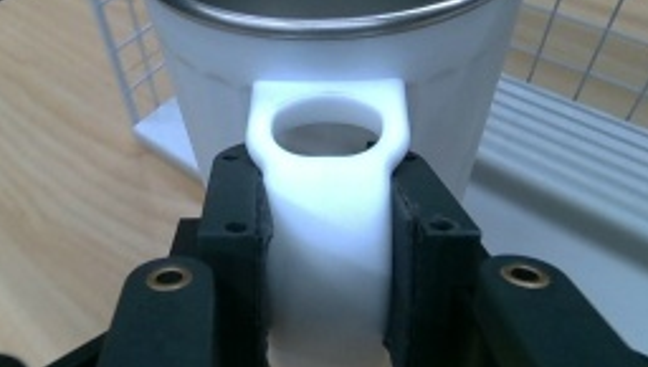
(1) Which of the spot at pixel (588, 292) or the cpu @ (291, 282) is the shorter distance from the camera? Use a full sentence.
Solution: No cpu in view, so I can't say.
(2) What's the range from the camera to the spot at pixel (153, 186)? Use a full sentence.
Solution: Along the camera's viewing axis, the spot at pixel (153, 186) is 283 mm out.
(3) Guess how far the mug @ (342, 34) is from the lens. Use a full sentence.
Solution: The distance from the camera to the mug @ (342, 34) is 86 mm.
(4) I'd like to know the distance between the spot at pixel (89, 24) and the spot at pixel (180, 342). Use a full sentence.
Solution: The real-world distance between the spot at pixel (89, 24) and the spot at pixel (180, 342) is approximately 380 mm.
